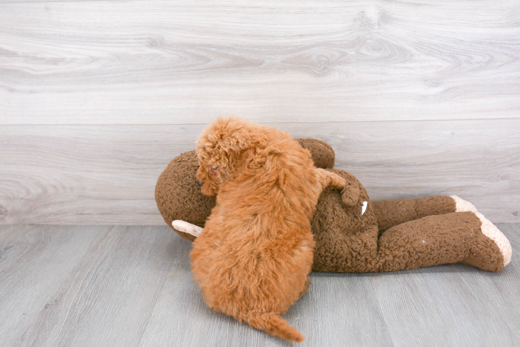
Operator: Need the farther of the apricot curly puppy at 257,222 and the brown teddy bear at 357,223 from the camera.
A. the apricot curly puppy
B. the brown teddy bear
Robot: B
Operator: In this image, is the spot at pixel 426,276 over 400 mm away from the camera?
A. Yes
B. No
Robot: A
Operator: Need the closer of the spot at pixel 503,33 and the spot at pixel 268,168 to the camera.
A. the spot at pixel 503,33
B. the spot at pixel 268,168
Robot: B
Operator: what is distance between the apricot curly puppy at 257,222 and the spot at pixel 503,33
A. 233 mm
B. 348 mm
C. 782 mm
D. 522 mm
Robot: D
